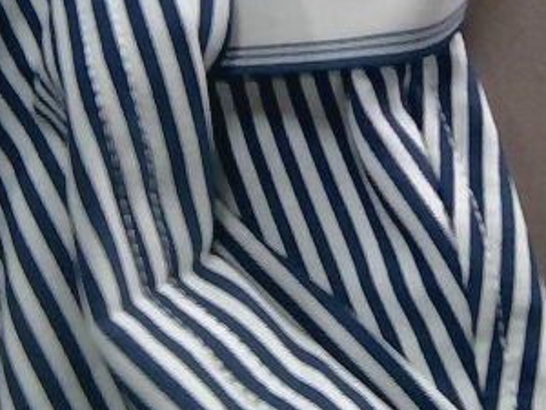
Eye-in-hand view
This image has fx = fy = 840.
[INFO] the spot at pixel x=543, y=376 depth value: 15.4 cm
[INFO] the spot at pixel x=246, y=172 distance from viewpoint: 17.4 cm
[INFO] estimated depth of the spot at pixel x=353, y=372: 15.7 cm
[INFO] the spot at pixel x=121, y=81 observed depth: 16.2 cm
[INFO] viewer distance to the spot at pixel x=333, y=128: 17.1 cm
[INFO] the spot at pixel x=477, y=175 depth from viewpoint: 16.1 cm
